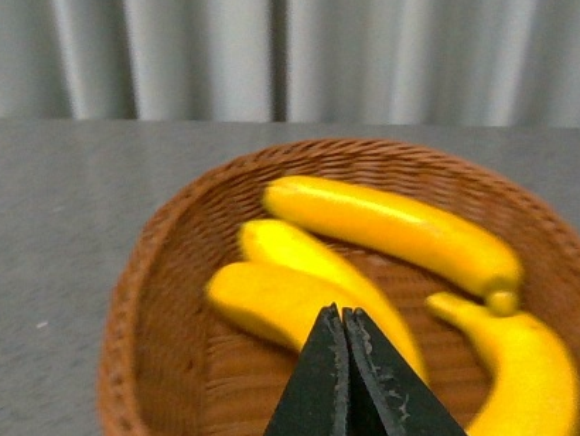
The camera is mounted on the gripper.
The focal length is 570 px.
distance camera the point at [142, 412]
0.234 meters
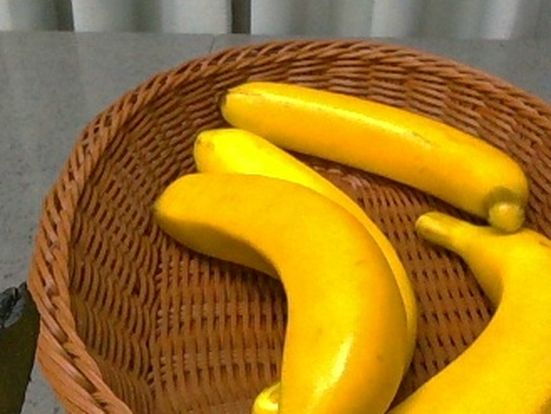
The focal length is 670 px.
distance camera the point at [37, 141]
0.443 meters
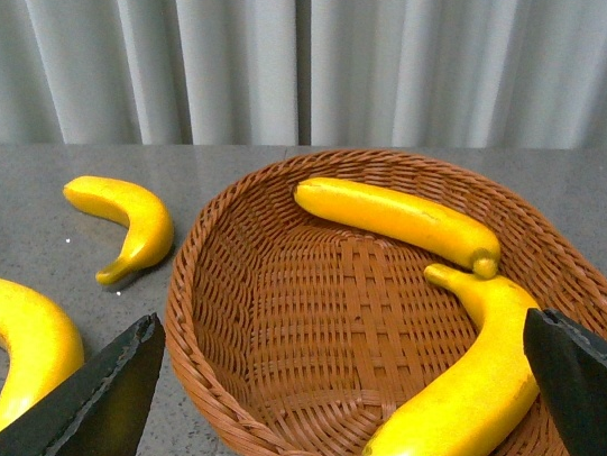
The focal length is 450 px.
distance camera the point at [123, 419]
0.082 meters
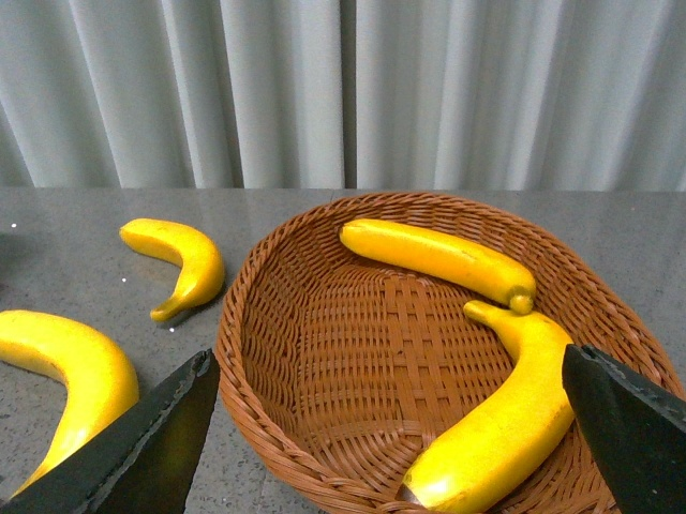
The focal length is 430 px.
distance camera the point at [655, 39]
0.528 meters
